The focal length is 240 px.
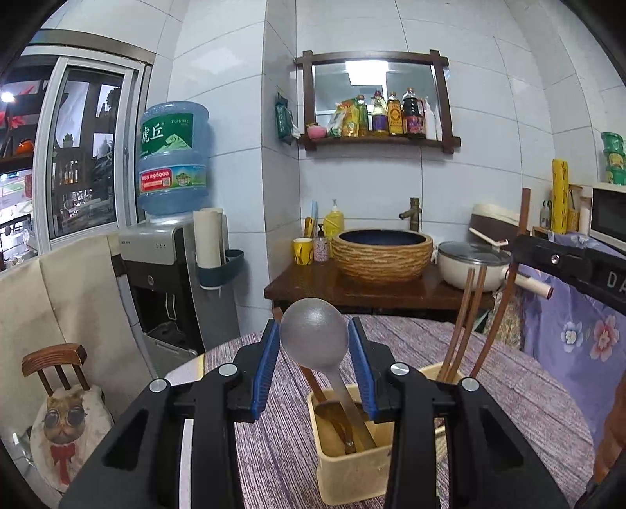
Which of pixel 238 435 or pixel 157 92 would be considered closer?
pixel 238 435

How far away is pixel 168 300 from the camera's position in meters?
0.675

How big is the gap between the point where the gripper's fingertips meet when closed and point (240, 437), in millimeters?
263

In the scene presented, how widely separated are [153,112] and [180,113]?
0.097 m

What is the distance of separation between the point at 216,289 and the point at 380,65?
48.59 inches

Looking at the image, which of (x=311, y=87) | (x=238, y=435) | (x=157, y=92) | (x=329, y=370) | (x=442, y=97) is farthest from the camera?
(x=311, y=87)

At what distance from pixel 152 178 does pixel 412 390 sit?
0.794m

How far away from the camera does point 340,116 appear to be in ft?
2.999

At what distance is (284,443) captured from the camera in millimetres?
255

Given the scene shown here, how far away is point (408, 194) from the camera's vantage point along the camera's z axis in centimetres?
102.2

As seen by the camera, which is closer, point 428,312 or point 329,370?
point 329,370

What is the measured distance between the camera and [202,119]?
633mm

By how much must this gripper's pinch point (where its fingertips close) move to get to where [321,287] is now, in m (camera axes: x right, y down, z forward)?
(0.024, 0.045, 0.666)

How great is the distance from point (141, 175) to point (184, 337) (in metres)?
0.577

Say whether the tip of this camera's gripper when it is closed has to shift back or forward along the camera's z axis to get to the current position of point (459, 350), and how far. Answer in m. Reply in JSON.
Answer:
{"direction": "forward", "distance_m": 0.052}

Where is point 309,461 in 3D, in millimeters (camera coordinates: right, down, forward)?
(-5, 249, 226)

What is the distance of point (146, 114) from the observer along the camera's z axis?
0.515 meters

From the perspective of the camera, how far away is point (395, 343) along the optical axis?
0.470 meters

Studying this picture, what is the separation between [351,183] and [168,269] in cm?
85.5

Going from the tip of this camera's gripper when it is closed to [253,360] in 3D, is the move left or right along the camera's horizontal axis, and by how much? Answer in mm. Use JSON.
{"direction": "left", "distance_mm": 23}

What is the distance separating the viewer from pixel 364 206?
3.566ft

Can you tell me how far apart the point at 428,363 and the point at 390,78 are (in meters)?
1.197

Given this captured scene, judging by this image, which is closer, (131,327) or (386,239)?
(131,327)

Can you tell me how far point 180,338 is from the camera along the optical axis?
745 millimetres

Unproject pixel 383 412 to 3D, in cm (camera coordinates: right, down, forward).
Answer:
(2.1, 4.6, 6.1)

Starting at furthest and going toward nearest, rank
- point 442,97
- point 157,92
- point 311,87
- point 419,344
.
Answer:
point 311,87 > point 442,97 > point 157,92 > point 419,344

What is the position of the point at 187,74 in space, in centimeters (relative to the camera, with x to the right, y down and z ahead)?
(-55.0, -82.2, 69.1)
